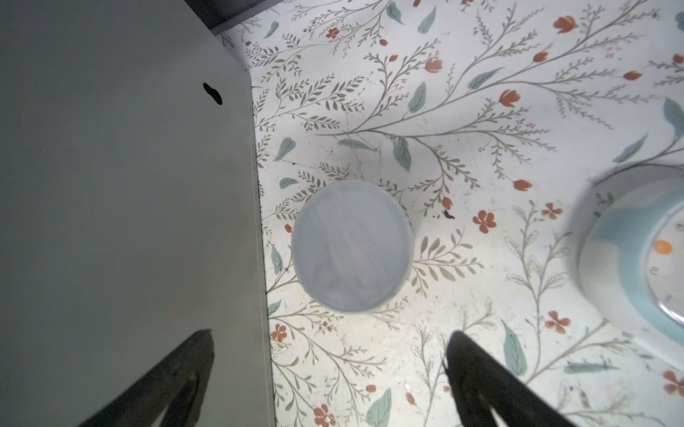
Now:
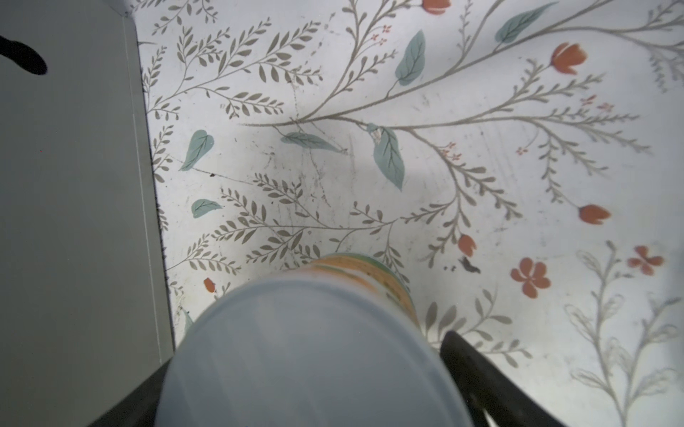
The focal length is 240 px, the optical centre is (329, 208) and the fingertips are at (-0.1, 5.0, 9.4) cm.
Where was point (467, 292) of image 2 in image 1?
[446, 230]
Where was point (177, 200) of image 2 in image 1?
[271, 178]
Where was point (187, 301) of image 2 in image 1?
[274, 238]
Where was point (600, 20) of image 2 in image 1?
[528, 77]
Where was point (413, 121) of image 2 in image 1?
[417, 132]
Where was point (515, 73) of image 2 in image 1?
[479, 106]
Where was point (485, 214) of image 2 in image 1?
[458, 185]
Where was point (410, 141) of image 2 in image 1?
[415, 144]
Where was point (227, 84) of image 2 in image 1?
[306, 111]
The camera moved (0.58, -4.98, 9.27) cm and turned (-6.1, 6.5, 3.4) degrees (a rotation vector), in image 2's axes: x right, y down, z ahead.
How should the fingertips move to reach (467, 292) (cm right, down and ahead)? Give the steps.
Match in image 1: (446, 230)
Lens distortion: small
Corrected for the turn = (446, 230) rotated by (6.1, -6.5, -3.4) degrees = (414, 198)
Disparity in y = 198 - 292 = -94 px
Pixels from centre = 198 - 208 = -10 px
Depth = (focal length × move down - pixels from centre × move ahead) / disparity = (240 × (-4.98) - (-10) × 9.27) / (-94) = (-1195.2 - (-92.7)) / (-94) = -1102.5 / (-94) = 11.7 cm
Right of the camera ≈ 6.7 cm
Down from the camera ≈ 3.9 cm
From the fingertips = (right, down, depth) - fingertips = (6.7, 3.9, 11.7) - (-0.1, 5.0, 9.4) = (6.8, -1.1, 2.3) cm
Is that point where the fingertips would close? no
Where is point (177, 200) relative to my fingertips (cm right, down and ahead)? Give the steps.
Match in image 1: (271, 178)
Lens distortion: small
Corrected for the turn = (271, 178) rotated by (6.1, -6.5, -3.4) degrees = (237, 155)
Disparity in x = 237 - 177 = 60 px
Pixels from centre = 237 - 329 = -92 px
Depth = (focal length × move right - pixels from centre × move ahead) / disparity = (240 × 0.58 - (-92) × 9.27) / 60 = (139.2 - (-852.84)) / 60 = 992.04 / 60 = 16.5 cm
Right of the camera = (x - centre x) × depth / focal length = (177 - 329) × 16.5 / 240 = -10.4 cm
Down from the camera = (y - centre y) × depth / focal length = (200 - 208) × 16.5 / 240 = -0.6 cm
From the fingertips = (right, down, depth) - fingertips = (-10.4, -0.6, 16.5) - (-0.1, 5.0, 9.4) = (-10.3, -5.6, 7.1) cm
Is that point where the fingertips would close? no
